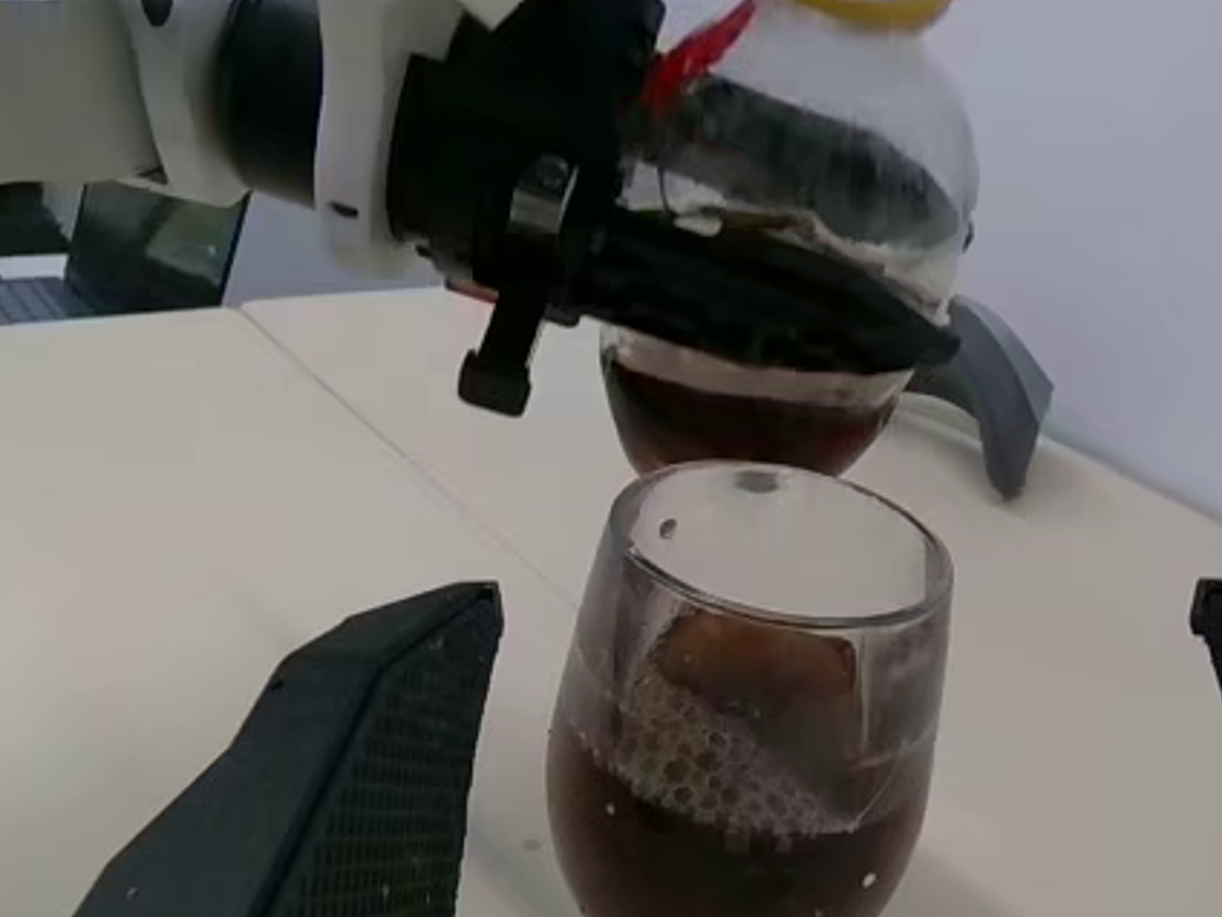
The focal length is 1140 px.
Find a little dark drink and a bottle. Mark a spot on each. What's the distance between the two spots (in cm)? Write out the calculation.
Little dark drink: pixel (707, 413), depth ≈ 22.1 cm
Bottle: pixel (796, 168), depth ≈ 19.6 cm
Gap across the image ≈ 4.3 cm
Depth gap = 22.1 - 19.6 = 2.5 cm
Total distance = sqrt(gap across the image^2 + depth gap^2) = sqrt(4.3^2 + 2.5^2) = 5.0 cm
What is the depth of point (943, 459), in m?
0.66
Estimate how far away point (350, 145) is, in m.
0.19
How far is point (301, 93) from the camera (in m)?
0.20
